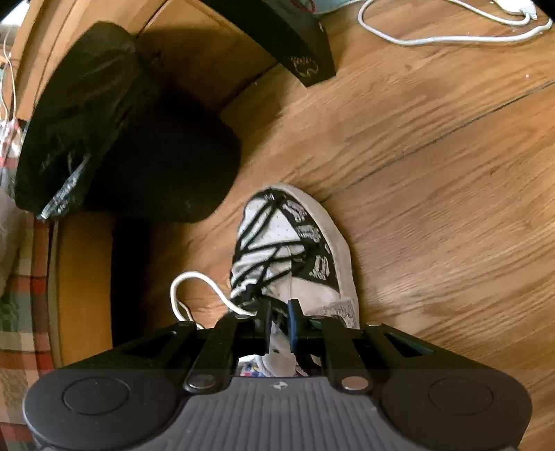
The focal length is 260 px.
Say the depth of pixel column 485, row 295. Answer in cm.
15.6 cm
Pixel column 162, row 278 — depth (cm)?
47.4 cm
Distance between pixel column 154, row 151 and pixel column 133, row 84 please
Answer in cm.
8.9 cm
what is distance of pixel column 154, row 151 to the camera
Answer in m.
0.267 m
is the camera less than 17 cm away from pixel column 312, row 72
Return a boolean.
false
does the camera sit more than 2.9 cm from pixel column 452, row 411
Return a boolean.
true
